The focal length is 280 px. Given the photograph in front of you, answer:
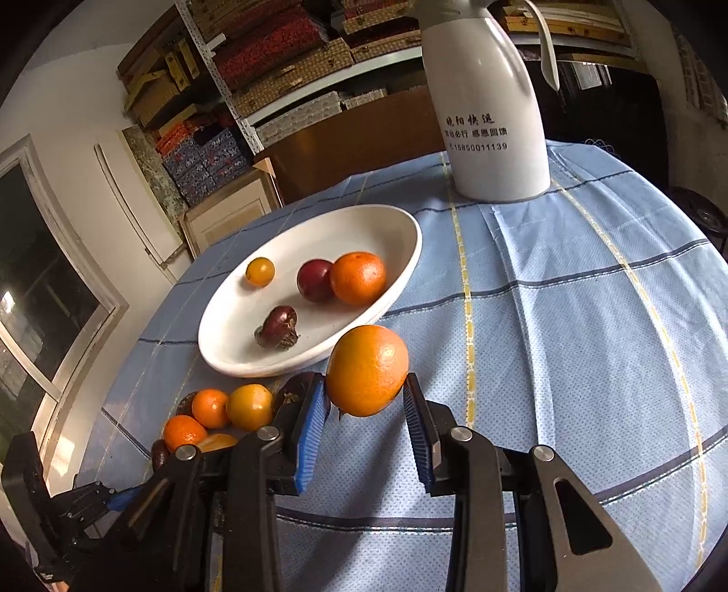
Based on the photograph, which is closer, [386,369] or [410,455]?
[386,369]

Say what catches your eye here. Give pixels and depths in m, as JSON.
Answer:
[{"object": "white oval plate", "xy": [401, 228], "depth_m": 0.281}, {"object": "blue checked tablecloth", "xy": [569, 319], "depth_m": 0.161}, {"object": "tall white thermos jug", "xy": [492, 114], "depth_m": 0.225}]

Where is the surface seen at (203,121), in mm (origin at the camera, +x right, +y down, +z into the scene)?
(-924, -1066, 1116)

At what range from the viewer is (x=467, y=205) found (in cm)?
32.0

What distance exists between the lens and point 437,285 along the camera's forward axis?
0.783 ft

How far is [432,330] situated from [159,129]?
178.6cm

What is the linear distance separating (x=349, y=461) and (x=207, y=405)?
0.126 meters

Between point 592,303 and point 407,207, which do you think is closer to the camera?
point 592,303

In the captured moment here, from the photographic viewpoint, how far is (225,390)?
242 millimetres

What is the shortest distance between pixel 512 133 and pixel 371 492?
1.151 feet

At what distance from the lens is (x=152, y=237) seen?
112.6cm

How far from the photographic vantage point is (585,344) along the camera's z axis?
143 mm

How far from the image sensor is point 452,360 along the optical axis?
6.99 inches

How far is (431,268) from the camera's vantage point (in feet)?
0.845

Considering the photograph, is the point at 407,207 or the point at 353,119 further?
the point at 353,119

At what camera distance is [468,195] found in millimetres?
329

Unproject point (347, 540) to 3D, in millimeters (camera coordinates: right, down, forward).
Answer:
(-10, 127, 116)

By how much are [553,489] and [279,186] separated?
1303 mm
